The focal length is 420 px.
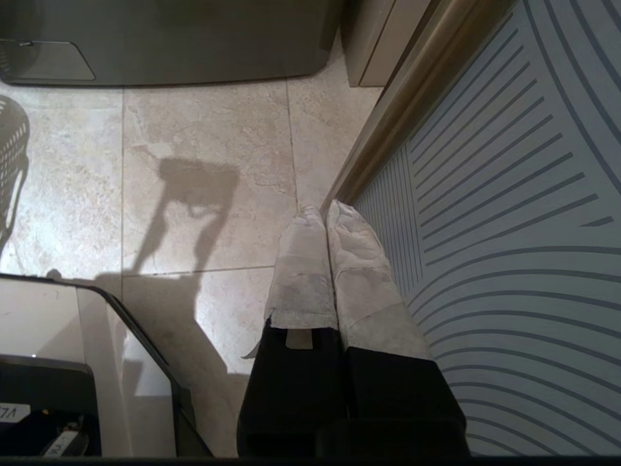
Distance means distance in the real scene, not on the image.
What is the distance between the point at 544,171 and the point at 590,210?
3.2 cm

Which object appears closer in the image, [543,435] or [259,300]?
[543,435]

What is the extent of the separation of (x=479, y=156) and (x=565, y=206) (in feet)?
0.25

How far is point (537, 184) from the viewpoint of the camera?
212mm

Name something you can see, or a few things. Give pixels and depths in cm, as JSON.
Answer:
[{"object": "ribbed grey panel", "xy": [554, 227], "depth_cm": 20.2}]

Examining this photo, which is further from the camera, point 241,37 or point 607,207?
point 241,37

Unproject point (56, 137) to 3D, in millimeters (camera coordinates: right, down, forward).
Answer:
(-484, -181, 763)

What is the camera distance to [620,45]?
0.541 feet

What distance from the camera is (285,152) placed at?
0.81 metres

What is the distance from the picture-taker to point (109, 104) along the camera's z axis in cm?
79.0

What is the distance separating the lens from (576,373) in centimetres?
19.5

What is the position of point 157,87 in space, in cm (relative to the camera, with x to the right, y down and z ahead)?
(-30.5, -28.7, 80.8)

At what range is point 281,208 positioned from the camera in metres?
0.79

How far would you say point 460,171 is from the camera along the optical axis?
284 millimetres

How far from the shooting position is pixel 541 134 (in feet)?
0.68

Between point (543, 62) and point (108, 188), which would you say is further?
point (108, 188)

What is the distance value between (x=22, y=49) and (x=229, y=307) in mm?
558

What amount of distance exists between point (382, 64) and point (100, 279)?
649 mm
